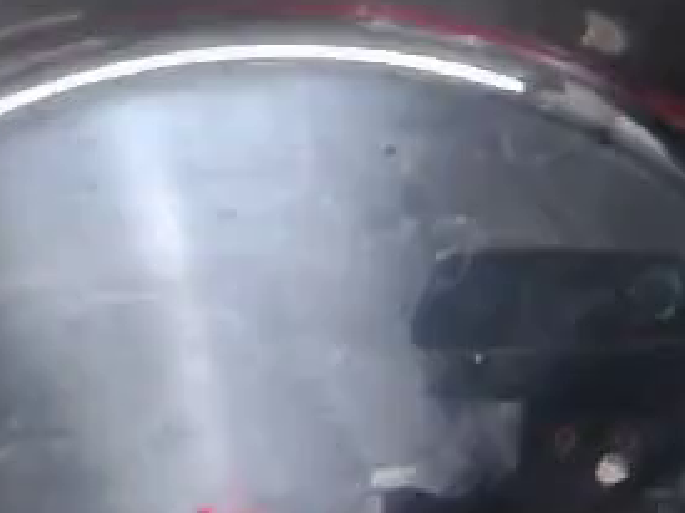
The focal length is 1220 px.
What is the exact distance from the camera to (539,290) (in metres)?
0.141

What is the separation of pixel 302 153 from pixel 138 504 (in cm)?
4.7

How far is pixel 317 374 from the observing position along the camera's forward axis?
14.7 centimetres

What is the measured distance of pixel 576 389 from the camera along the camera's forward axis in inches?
5.49

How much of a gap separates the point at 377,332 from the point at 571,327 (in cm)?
2.3

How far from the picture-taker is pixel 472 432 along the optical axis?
14.2cm

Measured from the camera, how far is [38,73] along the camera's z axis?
15.2 centimetres

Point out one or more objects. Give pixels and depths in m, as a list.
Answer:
- bowl floor [195, 282]: 0.151 m

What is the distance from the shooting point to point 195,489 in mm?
150

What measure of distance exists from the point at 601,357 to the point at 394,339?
24 mm

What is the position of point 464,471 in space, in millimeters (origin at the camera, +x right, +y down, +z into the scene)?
(14, 25, 142)

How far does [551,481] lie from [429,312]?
24 mm

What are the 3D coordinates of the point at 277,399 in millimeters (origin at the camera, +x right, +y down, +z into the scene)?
(-8, 17, 148)

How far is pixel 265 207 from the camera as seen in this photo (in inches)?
5.87

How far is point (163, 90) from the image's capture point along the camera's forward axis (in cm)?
15.1
